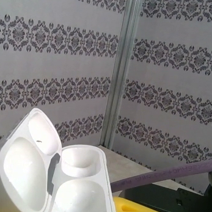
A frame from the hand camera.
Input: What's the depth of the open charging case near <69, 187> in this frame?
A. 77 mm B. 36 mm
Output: A. 77 mm
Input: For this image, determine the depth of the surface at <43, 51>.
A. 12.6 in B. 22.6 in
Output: B. 22.6 in
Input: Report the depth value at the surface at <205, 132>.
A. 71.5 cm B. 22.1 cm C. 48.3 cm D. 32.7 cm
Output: A. 71.5 cm
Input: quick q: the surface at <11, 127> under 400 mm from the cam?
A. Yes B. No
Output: B. No
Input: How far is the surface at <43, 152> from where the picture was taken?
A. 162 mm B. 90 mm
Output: B. 90 mm
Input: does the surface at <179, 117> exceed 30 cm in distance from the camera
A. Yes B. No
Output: A. Yes
